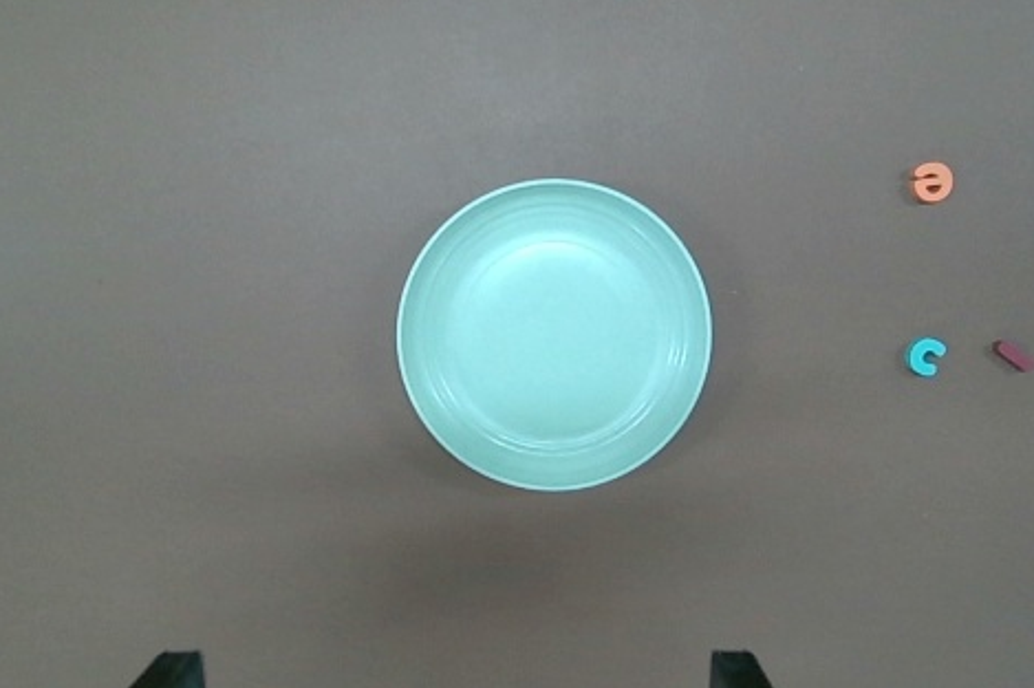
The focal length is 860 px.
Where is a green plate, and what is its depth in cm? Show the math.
Position in the image: (554, 305)
Opposite edges: (397, 334), (711, 334)
Size in the image = 711 − 397 = 314 px
True size ≈ 19.6 cm
Depth = focal length × true size / size in the image = 860 × 19.6 / 314 = 53.7 cm
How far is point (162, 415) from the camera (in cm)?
56.4
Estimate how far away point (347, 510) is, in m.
0.574
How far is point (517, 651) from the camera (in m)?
0.588
